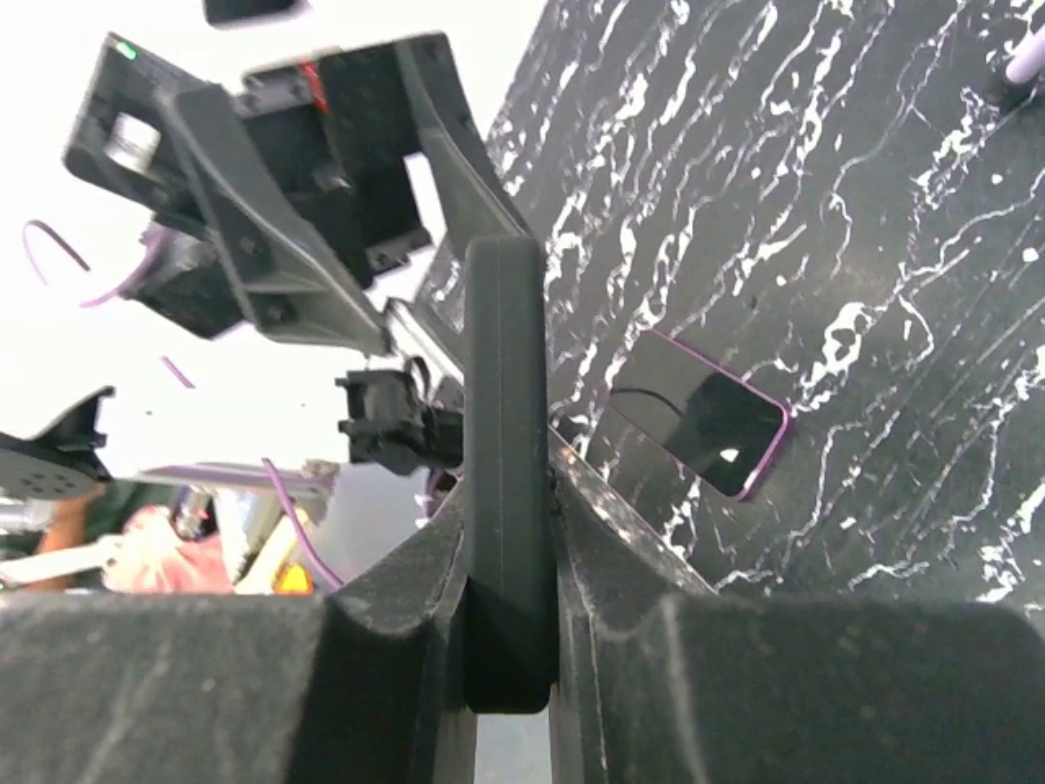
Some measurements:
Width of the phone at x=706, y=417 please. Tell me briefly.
It's about 7.0 cm across.
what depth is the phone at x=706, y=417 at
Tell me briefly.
It's about 45.0 cm away.
